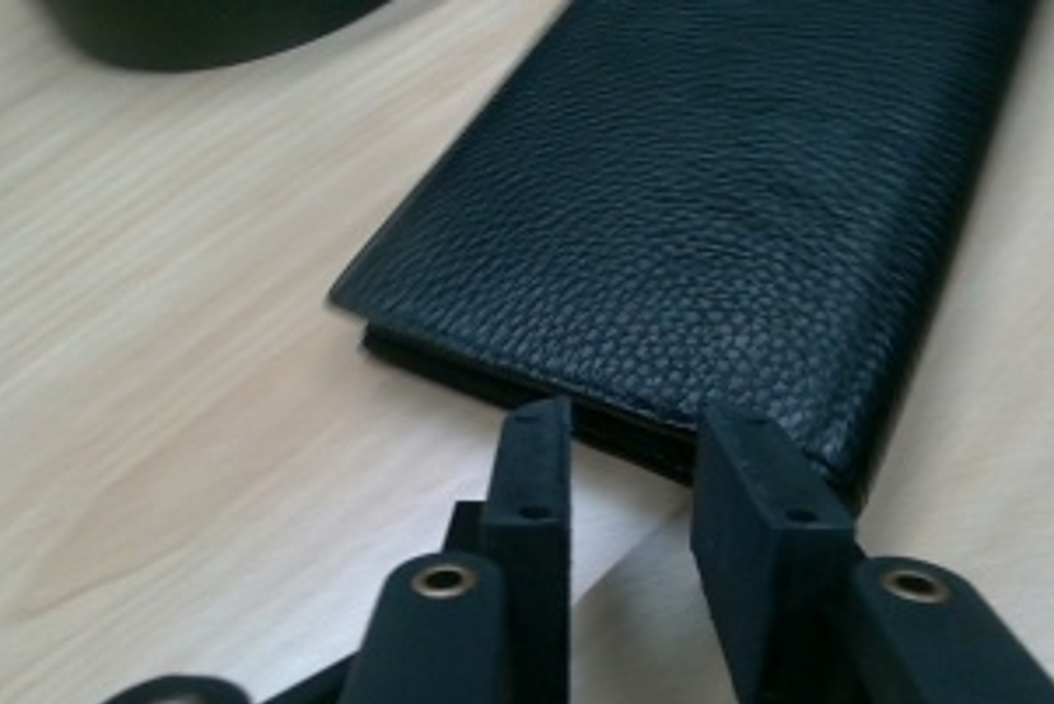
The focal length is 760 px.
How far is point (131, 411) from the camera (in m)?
0.152
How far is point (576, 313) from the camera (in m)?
0.134
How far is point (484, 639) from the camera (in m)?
0.064
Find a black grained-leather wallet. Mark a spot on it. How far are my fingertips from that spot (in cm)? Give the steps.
Where the fingertips would meet: at (625, 471), depth ≈ 11.4 cm
Black grained-leather wallet: at (667, 246), depth ≈ 13.8 cm
Ahead = object depth - fingertip depth = 13.8 - 11.4 = 2.4 cm
Right of the fingertips ≈ 1.0 cm
Down from the fingertips ≈ -3.9 cm
Straight-line distance = √(ahead² + right² + down²) = √(2.4² + 1.0² + (-3.9)²) = 4.7 cm
